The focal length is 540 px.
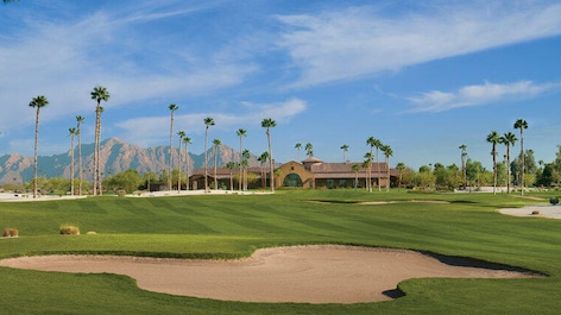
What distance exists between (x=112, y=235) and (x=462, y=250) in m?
18.5

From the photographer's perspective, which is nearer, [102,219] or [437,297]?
[437,297]

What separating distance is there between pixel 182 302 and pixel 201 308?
2.73ft

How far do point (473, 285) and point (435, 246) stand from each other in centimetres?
1143

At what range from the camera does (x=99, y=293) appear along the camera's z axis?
14.5m

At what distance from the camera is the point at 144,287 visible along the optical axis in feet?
56.7

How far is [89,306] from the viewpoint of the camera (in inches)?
503

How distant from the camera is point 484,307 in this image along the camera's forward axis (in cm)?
1272

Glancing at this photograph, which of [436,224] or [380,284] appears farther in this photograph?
[436,224]

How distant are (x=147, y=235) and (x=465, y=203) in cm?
5285

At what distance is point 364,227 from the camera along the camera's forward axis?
3976 centimetres

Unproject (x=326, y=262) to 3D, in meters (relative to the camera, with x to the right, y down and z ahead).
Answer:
(1.98, 4.50, 23.13)

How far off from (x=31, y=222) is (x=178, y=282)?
3118 cm

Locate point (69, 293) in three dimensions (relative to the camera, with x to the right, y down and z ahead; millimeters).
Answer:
(-5486, 3534, 14368)

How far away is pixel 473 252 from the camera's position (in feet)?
78.0

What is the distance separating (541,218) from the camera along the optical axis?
4795cm

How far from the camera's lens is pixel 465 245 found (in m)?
28.1

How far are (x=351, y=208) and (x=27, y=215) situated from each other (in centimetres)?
3312

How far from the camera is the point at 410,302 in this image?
13470mm

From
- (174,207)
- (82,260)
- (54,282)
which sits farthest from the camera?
(174,207)

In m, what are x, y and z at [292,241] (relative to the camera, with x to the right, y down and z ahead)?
(0.64, 4.23, 27.03)

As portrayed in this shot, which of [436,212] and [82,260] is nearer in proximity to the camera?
[82,260]

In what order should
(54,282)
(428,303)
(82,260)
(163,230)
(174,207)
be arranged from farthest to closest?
(174,207) > (163,230) > (82,260) > (54,282) > (428,303)
